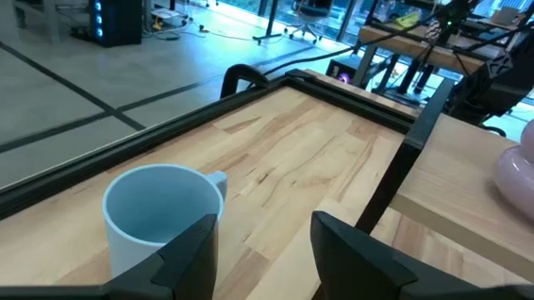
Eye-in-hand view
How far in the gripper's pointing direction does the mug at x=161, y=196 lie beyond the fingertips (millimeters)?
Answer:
149mm
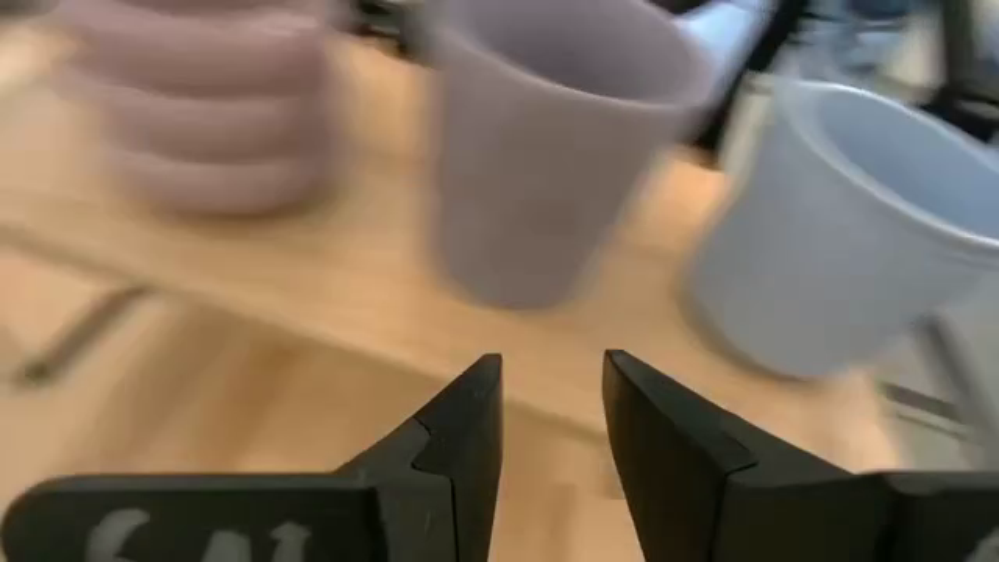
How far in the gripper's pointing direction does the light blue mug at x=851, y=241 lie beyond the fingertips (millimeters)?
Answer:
50mm
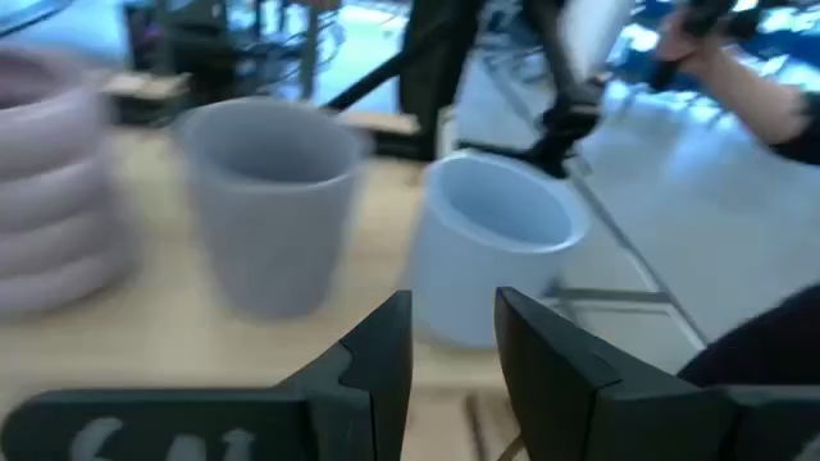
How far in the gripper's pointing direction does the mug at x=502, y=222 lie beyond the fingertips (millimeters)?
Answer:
150mm
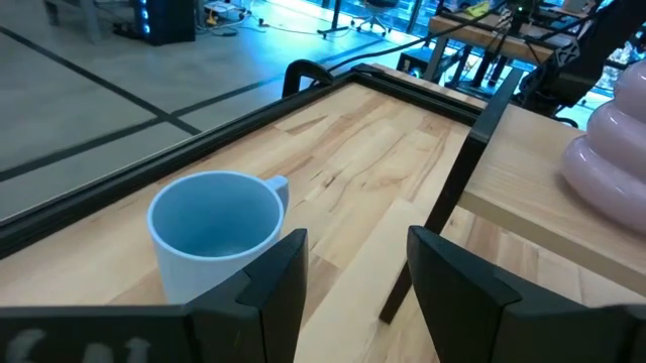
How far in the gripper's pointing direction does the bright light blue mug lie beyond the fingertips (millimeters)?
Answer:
145mm
